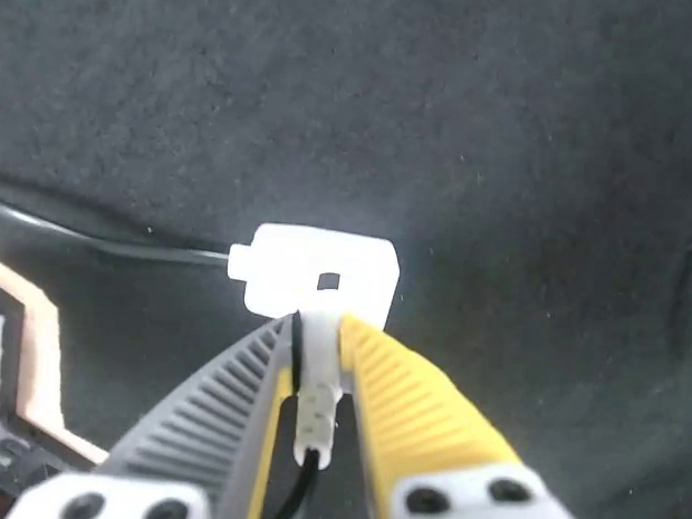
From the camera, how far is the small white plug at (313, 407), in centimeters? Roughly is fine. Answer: 13 centimeters
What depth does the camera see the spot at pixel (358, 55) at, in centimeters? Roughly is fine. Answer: 16 centimeters
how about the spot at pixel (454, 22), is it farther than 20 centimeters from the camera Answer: No
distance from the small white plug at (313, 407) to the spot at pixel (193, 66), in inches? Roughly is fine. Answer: 4 inches
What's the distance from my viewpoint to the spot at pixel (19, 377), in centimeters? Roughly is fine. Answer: 19 centimeters
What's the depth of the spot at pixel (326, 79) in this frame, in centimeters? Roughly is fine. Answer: 16 centimeters
